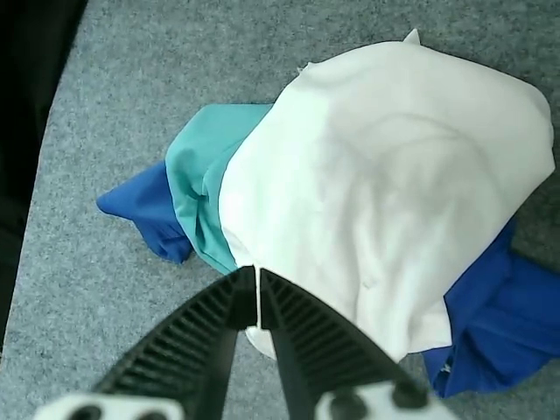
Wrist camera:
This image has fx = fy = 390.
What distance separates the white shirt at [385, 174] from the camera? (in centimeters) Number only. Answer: 23.6
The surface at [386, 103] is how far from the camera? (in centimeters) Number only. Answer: 23.5
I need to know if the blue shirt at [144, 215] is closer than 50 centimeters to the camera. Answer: yes
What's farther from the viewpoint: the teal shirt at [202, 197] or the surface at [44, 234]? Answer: surface at [44, 234]
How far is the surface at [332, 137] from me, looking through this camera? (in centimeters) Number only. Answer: 23.3
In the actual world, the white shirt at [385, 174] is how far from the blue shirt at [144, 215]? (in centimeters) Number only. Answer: 18.3
